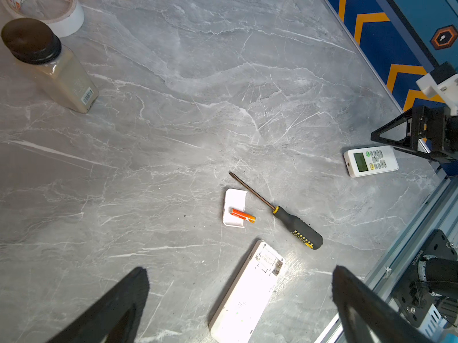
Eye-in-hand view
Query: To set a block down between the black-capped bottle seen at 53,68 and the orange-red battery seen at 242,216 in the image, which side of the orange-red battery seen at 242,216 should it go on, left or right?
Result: Left.
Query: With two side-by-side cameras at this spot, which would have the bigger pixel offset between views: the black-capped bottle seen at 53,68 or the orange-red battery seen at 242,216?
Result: The black-capped bottle.
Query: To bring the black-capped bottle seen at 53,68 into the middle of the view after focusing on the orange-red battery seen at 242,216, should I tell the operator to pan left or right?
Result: Left.
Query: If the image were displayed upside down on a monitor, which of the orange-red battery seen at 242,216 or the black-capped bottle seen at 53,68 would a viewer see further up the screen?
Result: The orange-red battery.
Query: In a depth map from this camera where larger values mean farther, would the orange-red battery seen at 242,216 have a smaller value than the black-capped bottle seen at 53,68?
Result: No.
